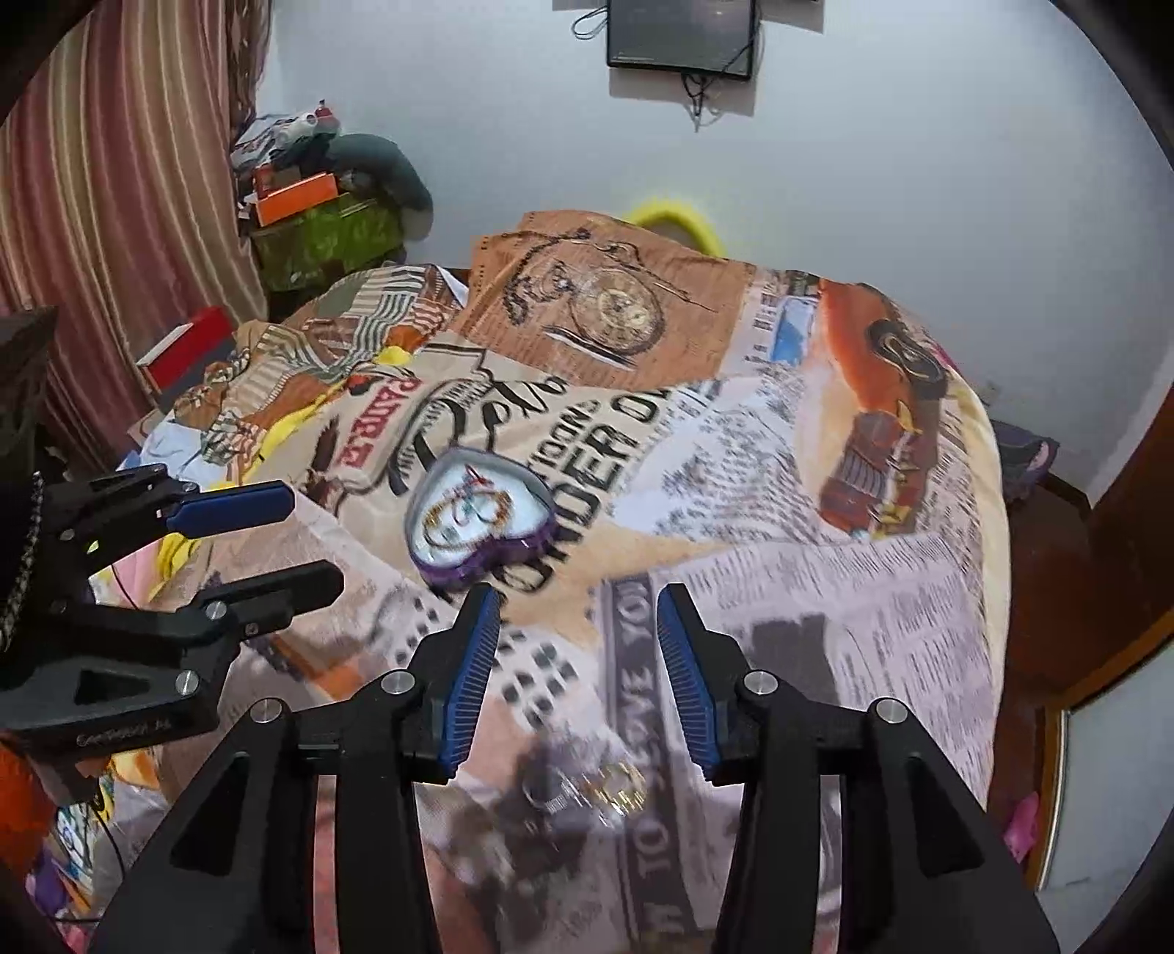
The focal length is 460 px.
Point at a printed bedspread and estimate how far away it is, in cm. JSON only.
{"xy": [764, 439], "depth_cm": 35.9}
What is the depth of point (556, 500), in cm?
33.4
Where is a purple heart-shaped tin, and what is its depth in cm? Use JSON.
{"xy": [478, 511], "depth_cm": 30.3}
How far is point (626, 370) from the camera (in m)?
0.546
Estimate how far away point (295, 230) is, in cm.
113.1
